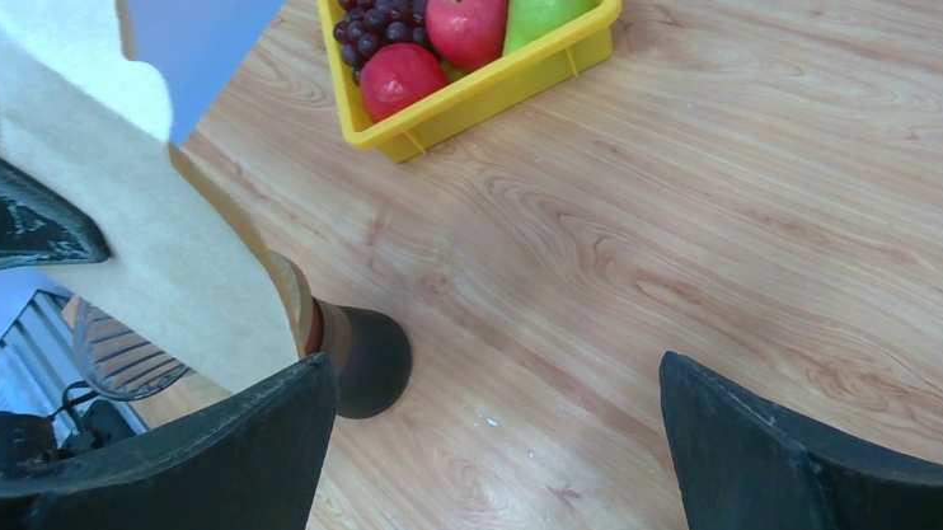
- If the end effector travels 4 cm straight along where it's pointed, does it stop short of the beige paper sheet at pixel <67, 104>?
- No
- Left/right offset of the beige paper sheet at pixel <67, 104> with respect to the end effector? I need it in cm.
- 7.9 cm to the left.
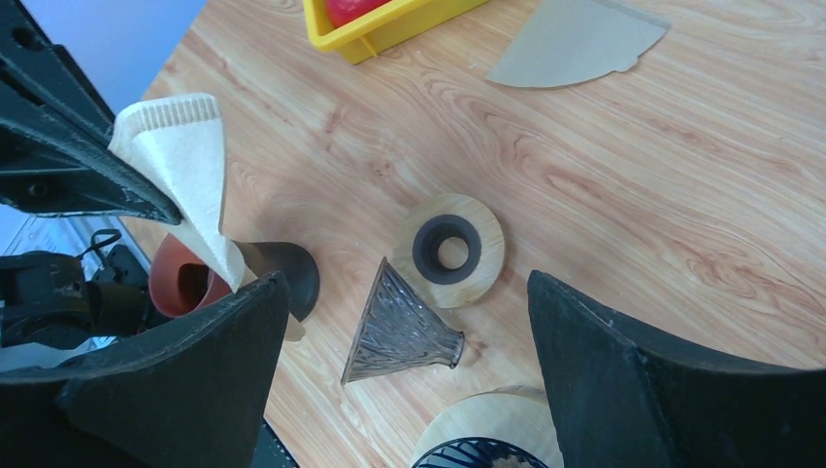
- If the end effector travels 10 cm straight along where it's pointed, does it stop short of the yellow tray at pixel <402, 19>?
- Yes
